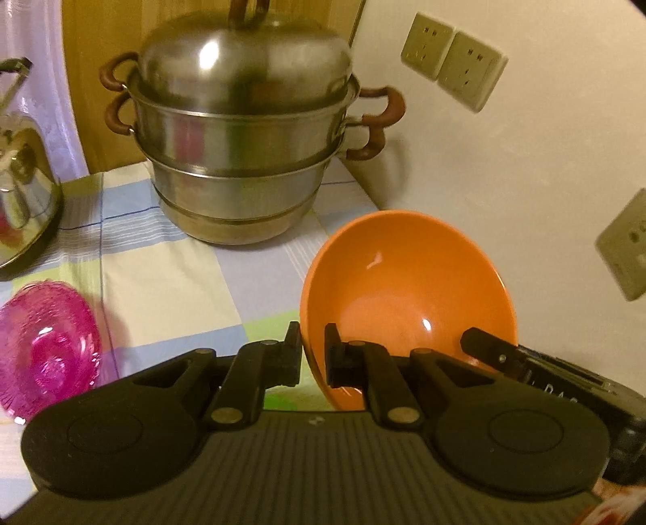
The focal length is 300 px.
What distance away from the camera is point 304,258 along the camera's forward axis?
440 mm

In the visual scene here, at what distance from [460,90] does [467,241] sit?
0.884ft

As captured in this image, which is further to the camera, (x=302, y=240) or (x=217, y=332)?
(x=302, y=240)

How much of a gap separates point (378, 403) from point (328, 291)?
13.4cm

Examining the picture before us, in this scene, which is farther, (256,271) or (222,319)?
(256,271)

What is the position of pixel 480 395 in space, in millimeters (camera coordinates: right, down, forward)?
(42, 35, 61)

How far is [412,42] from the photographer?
0.36 m

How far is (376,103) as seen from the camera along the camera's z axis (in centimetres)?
48.5

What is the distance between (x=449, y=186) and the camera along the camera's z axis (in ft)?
1.33

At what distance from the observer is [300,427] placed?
57mm

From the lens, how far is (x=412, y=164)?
45.6 cm

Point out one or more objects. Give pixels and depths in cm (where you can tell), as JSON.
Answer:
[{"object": "orange bowl", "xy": [408, 291], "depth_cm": 22.5}, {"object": "pink glass bowl", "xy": [45, 347]}, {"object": "table", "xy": [170, 283], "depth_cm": 36.9}, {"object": "steel kettle", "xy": [20, 194]}, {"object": "tall steel steamer pot", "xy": [246, 137], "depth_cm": 28.3}, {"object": "wall", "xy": [505, 170], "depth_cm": 31.3}]

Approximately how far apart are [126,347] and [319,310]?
27.2 centimetres

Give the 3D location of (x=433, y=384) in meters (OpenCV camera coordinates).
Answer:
(0.032, 0.035, 0.072)

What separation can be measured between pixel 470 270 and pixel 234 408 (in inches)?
7.52

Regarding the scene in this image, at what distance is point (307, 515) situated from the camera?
0.112 ft

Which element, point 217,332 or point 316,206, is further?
point 316,206

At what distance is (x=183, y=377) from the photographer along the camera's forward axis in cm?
7.4
